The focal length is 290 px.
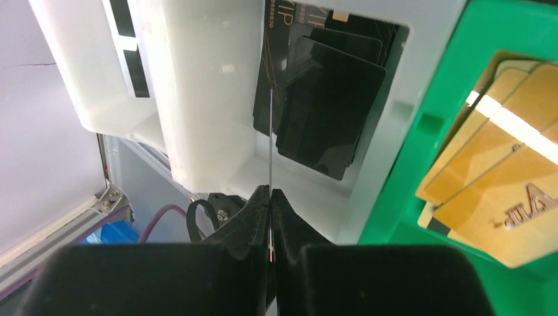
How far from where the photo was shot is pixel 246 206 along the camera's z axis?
4.57 inches

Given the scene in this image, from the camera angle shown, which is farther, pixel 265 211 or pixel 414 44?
pixel 265 211

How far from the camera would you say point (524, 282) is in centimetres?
17.3

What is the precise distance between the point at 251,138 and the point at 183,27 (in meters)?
0.115

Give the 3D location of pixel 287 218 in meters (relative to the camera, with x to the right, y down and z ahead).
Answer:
(0.005, 0.020, 0.101)

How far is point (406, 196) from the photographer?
0.107 metres

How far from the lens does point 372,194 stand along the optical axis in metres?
0.115

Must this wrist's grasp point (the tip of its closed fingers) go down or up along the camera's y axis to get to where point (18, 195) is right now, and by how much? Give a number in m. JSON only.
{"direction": "down", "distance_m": 0.030}

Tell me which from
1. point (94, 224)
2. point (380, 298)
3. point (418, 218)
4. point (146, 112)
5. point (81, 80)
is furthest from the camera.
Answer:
point (94, 224)

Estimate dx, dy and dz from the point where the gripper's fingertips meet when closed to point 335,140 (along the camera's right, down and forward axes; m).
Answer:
(0.043, -0.031, 0.038)

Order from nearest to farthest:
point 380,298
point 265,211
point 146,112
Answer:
point 380,298, point 265,211, point 146,112

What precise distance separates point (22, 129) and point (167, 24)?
325mm

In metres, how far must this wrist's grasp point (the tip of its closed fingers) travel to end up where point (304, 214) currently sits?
0.072

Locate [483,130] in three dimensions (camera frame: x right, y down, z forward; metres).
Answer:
(0.103, -0.015, 0.138)

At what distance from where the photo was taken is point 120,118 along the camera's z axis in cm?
26.0

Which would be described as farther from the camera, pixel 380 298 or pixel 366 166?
pixel 366 166

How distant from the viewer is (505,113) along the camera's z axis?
0.130m

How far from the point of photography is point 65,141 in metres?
0.398

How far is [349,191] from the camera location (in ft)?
0.699

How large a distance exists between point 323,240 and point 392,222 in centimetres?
5.0

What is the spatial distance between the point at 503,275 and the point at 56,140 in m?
0.496

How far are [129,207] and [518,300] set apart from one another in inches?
22.10

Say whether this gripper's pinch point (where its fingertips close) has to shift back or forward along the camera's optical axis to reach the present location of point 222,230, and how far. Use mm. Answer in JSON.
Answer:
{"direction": "back", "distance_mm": 60}

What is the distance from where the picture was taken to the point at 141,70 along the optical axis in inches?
9.60

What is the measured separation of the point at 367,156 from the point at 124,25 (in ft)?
0.708

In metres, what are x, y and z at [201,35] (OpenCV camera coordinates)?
(-0.037, -0.064, 0.145)
